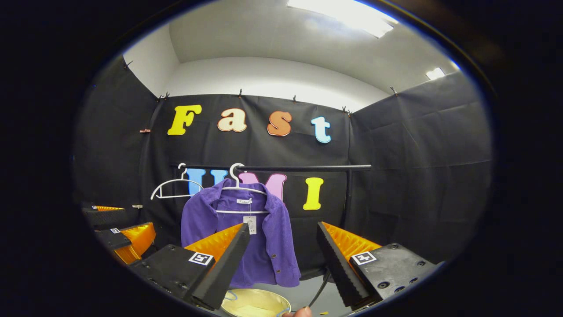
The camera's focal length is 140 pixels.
Query: Compared with pixel (335, 127), is the purple corduroy shirt at (268, 229) closer to the camera? Reply YES or NO.
Result: YES
Query: Compared with pixel (356, 160), is the black rail at (286, 167) closer to the camera? Reply YES or NO.
Result: YES
Query: Compared with pixel (341, 137), is pixel (173, 134) closer to the camera? Reply YES or NO.
Result: YES
Query: Give me the depth of pixel (185, 101).
Result: about 35.2 in
